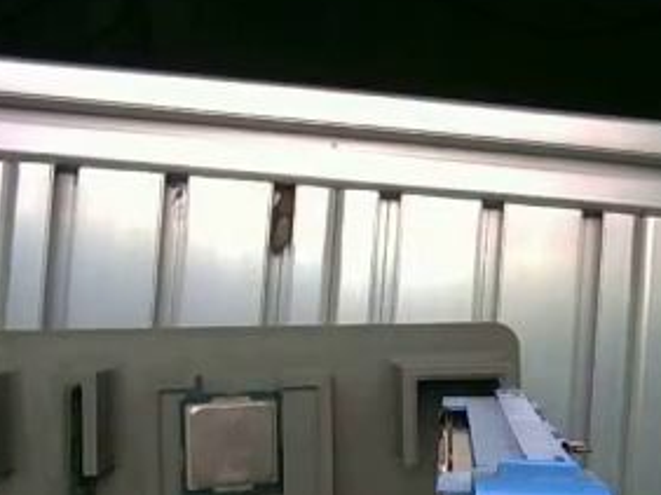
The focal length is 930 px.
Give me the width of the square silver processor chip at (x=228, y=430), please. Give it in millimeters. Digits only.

32

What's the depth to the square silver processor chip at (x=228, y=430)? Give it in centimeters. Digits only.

33.1

